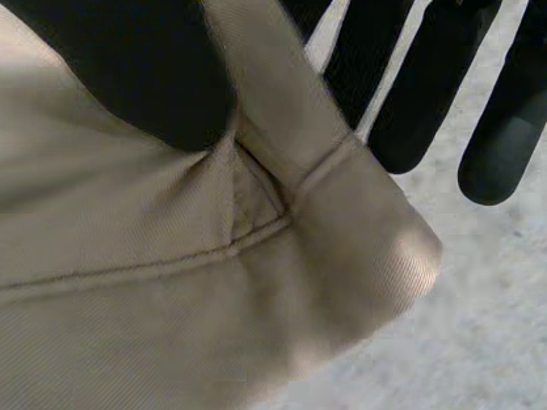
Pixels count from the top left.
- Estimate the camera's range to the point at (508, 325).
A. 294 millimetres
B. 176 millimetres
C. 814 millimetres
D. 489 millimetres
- D. 489 millimetres
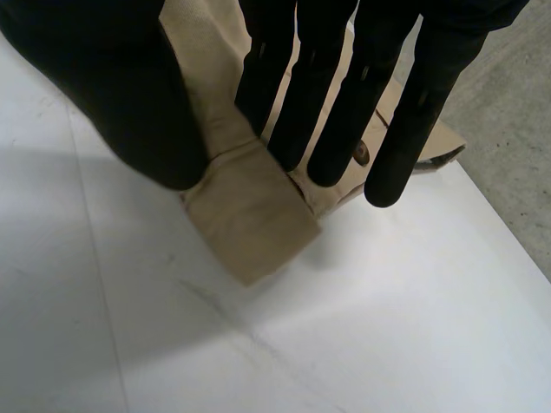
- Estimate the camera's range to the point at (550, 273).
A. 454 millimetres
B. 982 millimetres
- A. 454 millimetres
